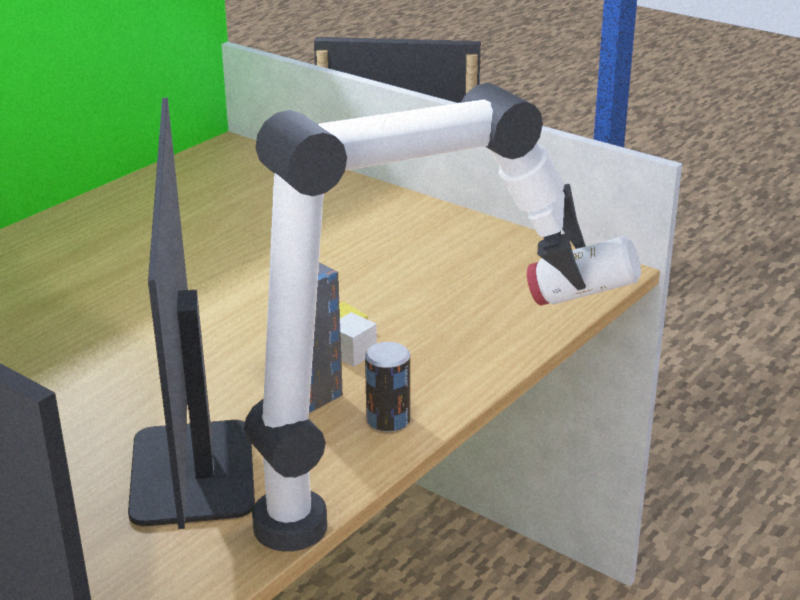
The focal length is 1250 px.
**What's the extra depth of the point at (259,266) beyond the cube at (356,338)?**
From the camera, the point at (259,266) is more distant than the cube at (356,338) by 0.32 m.

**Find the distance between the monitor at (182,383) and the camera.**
From where the picture was taken, the monitor at (182,383) is about 1.63 m away.

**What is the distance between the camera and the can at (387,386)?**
The depth of the can at (387,386) is 1.80 m.

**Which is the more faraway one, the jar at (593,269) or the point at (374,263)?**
From the camera's viewpoint, the farther of the jar at (593,269) and the point at (374,263) is the point at (374,263).

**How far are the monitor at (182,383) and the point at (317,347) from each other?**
The distance from the monitor at (182,383) to the point at (317,347) is 0.28 m.

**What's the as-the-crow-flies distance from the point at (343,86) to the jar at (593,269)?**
The jar at (593,269) lies at a distance from the point at (343,86) of about 1.03 m.

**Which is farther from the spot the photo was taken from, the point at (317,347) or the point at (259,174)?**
Between the point at (317,347) and the point at (259,174), the greater distance from the camera belongs to the point at (259,174).

